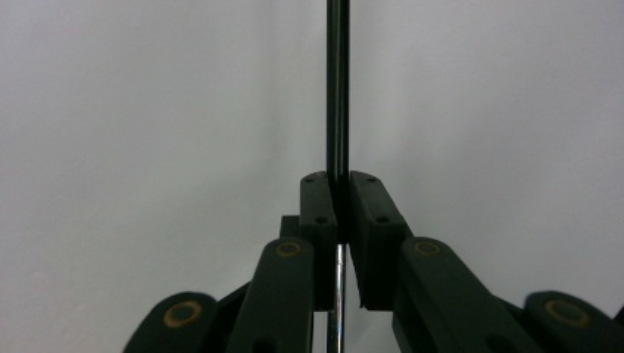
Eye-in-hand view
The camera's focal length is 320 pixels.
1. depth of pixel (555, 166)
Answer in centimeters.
14.1 cm
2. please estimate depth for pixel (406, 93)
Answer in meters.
0.137 m
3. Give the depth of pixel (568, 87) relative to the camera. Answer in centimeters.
14.0 cm
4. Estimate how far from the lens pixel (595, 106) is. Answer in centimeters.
14.1 cm
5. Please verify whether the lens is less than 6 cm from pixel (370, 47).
Nope
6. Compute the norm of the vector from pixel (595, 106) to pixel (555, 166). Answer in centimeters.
3.2 cm
